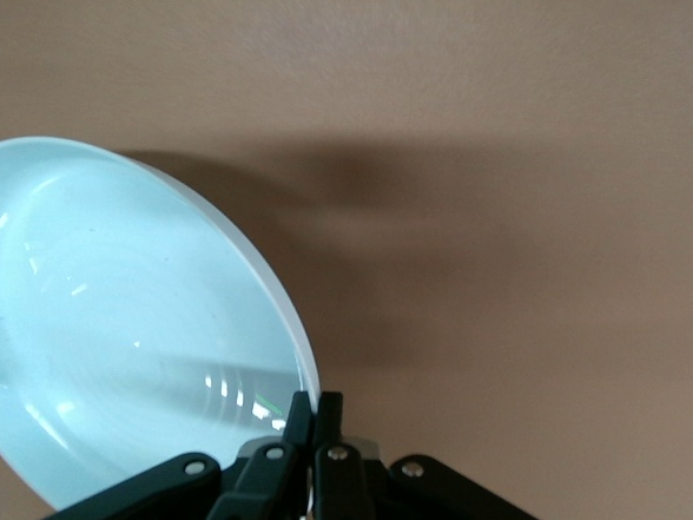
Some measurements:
<question>Is there a plate in this image?</question>
<answer>yes</answer>
